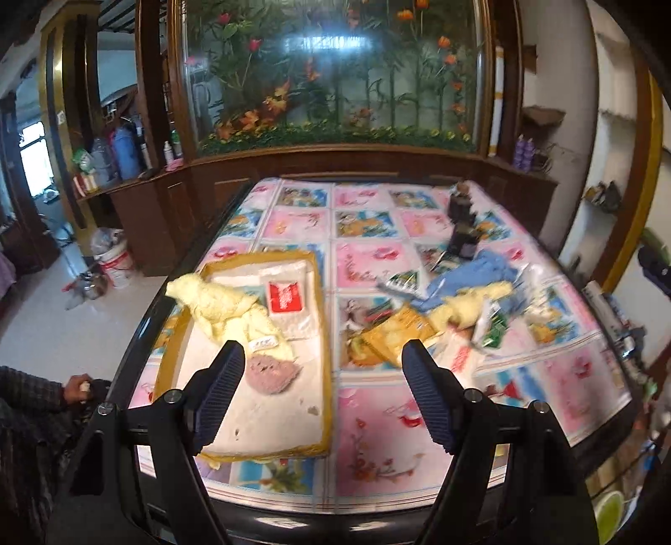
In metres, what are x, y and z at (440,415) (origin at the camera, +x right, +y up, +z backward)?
(0.038, -0.046, -0.069)

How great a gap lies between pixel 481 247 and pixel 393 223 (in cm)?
20.7

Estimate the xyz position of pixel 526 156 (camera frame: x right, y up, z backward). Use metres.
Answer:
(1.262, 0.734, -1.103)

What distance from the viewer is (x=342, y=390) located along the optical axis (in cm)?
26.9

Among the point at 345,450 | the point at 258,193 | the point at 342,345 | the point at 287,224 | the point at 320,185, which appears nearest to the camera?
the point at 345,450

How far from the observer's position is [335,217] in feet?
1.92

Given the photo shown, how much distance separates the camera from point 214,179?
138.9 cm

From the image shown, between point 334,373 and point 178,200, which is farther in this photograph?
point 178,200

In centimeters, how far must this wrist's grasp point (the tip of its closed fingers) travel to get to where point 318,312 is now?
20.5

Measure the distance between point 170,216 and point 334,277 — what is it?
4.732ft

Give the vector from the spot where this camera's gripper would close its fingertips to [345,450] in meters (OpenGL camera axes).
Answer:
(0.023, -0.140, -0.083)

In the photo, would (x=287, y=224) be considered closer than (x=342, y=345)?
No

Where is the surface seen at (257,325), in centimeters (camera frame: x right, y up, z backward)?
(-7.8, -6.0, -30.0)

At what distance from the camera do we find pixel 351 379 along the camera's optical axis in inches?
10.98

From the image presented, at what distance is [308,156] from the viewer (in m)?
1.32

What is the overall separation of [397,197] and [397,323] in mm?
474

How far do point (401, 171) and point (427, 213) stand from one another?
2.966 feet

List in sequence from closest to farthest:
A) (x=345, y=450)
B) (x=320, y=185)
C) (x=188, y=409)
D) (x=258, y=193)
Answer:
(x=188, y=409), (x=345, y=450), (x=258, y=193), (x=320, y=185)

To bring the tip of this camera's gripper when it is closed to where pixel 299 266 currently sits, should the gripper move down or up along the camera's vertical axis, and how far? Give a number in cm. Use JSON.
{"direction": "up", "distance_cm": 4.8}

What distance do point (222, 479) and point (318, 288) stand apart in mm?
261

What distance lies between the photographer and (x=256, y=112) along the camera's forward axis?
1.20 m

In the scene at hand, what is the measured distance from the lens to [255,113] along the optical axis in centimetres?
120.4

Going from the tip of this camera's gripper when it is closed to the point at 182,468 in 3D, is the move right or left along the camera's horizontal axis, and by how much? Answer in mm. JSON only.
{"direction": "left", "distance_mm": 34}

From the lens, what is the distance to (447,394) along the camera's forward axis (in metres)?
0.07

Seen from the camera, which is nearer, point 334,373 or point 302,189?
point 334,373

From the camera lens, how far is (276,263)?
0.41 meters

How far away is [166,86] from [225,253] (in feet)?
5.04
